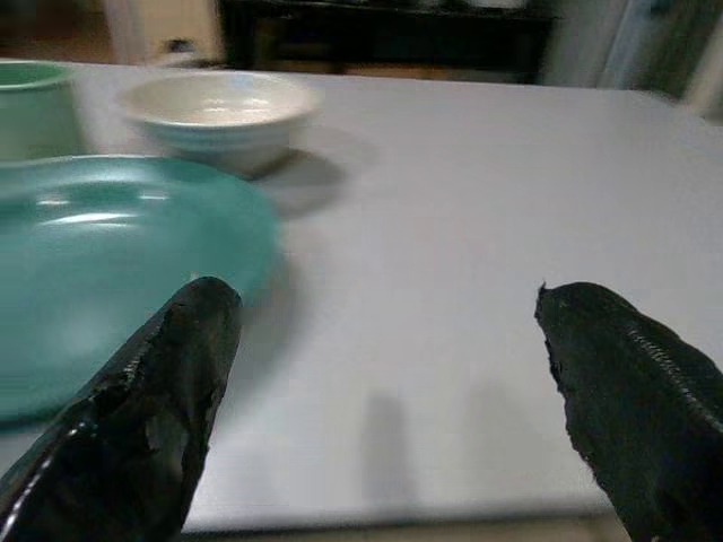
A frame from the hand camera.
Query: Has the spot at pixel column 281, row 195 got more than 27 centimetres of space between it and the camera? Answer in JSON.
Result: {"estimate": true}
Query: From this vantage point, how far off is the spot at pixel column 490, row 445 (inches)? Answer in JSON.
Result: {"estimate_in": 7.7}
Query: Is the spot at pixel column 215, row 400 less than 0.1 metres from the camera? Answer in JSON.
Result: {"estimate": true}
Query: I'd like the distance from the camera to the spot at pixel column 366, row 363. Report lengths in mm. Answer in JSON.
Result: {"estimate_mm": 229}
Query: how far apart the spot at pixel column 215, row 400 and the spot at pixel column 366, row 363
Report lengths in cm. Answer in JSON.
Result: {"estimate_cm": 14.9}
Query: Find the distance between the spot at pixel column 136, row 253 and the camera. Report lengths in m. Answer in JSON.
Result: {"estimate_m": 0.275}
